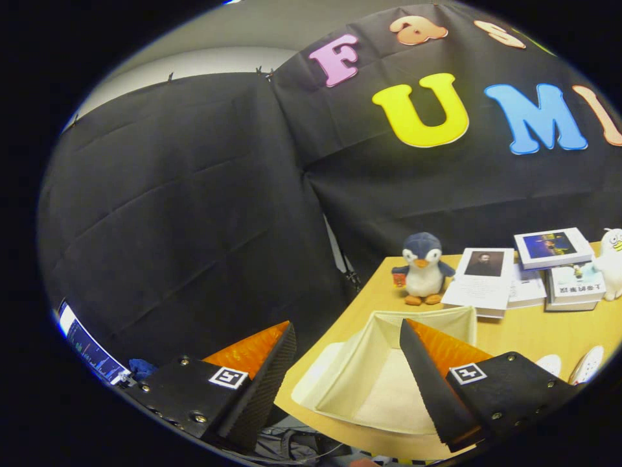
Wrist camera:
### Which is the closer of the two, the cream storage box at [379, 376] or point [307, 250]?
The cream storage box at [379, 376] sits closer.

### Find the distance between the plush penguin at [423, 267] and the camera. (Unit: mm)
About 486 mm from the camera.

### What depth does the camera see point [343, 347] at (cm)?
Approximately 51.1 cm.

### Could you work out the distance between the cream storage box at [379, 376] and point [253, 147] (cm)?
Roughly 96.6 cm in a straight line.

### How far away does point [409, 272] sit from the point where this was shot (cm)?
About 54.8 cm from the camera.

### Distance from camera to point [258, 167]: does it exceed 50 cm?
Yes

